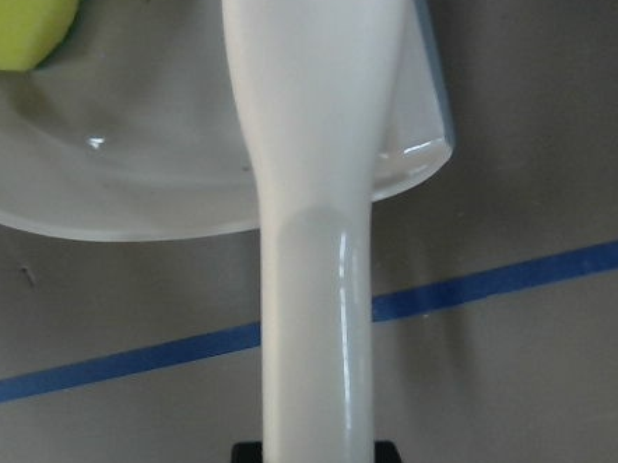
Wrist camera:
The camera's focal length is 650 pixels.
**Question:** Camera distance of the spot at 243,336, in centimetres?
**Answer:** about 24.4 centimetres

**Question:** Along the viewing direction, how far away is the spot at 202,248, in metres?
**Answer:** about 0.238 metres

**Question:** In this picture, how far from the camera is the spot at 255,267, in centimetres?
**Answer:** about 23.8 centimetres

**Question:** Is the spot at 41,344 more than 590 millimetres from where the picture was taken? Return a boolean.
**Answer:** false

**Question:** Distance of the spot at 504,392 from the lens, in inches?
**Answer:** about 9.4 inches

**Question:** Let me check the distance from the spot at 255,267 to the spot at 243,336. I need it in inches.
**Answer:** about 1.1 inches

